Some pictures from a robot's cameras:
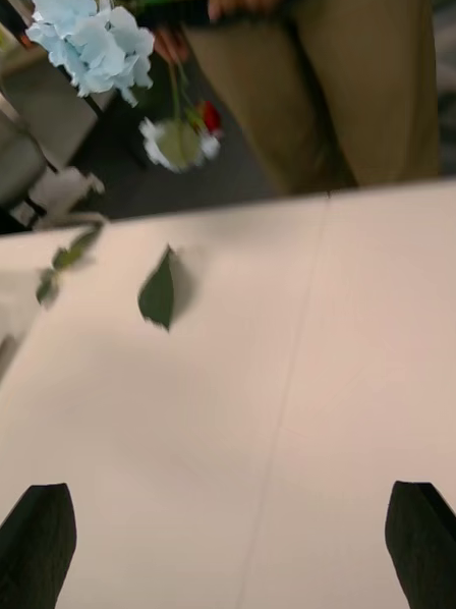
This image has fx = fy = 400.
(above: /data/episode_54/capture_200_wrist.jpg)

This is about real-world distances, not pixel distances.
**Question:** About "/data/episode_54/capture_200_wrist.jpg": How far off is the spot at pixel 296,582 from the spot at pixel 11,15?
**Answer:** The distance is about 87.2 in.

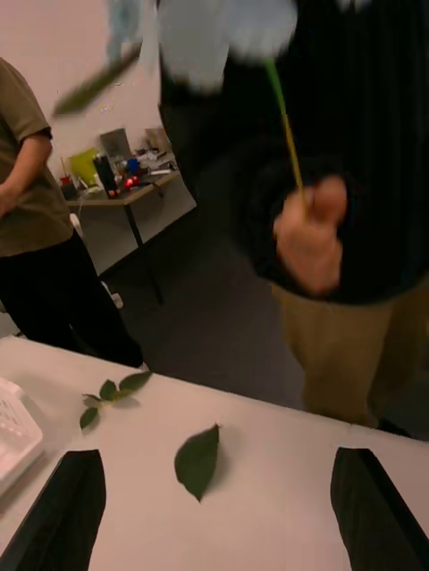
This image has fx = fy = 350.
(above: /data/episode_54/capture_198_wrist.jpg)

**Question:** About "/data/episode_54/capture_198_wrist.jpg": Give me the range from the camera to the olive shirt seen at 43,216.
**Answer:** Depth: 48.5 in.

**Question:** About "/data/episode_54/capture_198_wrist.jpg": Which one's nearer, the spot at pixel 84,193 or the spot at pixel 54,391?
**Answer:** It's the spot at pixel 54,391.

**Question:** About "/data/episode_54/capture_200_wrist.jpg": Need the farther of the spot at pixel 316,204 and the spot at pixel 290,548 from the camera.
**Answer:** That would be the spot at pixel 316,204.

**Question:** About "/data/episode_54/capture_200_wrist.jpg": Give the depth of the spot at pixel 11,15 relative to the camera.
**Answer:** 65.4 in or so.

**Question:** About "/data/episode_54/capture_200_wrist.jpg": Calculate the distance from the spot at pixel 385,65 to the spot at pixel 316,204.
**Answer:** ~8.3 in

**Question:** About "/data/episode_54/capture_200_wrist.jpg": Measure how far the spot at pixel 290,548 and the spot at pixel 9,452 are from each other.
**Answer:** Roughly 14.3 in.

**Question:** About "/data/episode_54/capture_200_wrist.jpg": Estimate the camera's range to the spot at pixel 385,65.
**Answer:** 19.3 in from the camera.

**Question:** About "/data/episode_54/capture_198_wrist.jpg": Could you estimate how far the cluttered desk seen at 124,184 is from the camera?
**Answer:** 85.0 in.

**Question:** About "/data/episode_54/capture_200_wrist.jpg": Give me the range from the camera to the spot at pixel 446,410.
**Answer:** Estimated at 11.5 in.

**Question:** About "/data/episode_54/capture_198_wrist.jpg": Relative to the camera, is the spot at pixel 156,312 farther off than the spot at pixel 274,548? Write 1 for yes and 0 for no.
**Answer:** 1

